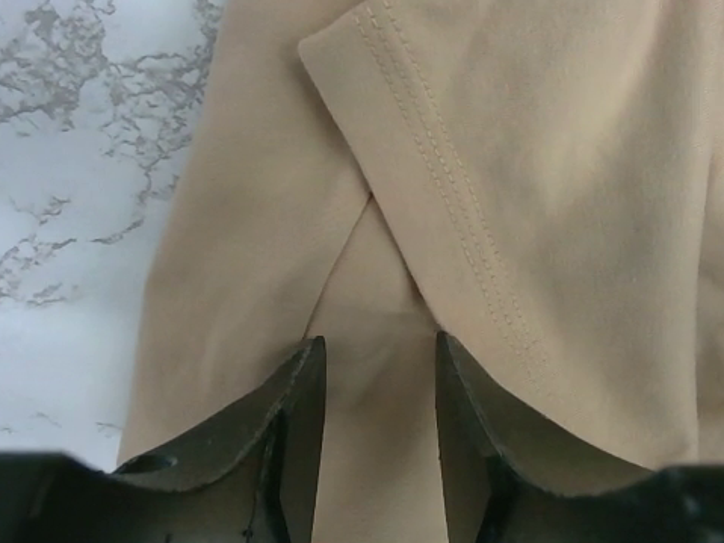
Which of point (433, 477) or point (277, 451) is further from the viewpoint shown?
point (433, 477)

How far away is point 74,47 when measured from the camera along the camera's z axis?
151 mm

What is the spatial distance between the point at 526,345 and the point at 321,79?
0.283 feet

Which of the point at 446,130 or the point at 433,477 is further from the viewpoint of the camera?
the point at 433,477

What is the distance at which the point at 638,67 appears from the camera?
0.135m

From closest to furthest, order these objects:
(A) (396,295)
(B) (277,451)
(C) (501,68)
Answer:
(B) (277,451), (C) (501,68), (A) (396,295)

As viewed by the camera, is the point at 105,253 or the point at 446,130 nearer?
the point at 446,130

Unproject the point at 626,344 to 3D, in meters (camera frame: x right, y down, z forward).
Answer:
(0.070, 0.019, 0.153)

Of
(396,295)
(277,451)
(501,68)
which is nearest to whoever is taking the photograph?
(277,451)

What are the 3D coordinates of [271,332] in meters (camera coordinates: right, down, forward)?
(-0.024, 0.016, 0.160)

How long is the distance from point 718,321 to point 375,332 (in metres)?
0.095

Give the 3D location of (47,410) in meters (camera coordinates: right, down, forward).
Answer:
(-0.106, 0.047, 0.203)

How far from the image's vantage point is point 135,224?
6.72 inches

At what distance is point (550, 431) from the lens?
8.7 centimetres

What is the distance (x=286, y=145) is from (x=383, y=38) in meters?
0.035

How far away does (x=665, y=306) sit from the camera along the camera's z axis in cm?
14.7

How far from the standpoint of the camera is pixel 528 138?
0.139 m

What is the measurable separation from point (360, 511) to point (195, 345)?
0.070 m

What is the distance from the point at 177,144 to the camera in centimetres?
16.0

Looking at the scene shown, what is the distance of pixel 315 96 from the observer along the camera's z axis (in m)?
0.143

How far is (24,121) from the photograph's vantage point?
16.0 cm

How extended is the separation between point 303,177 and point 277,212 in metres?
0.011
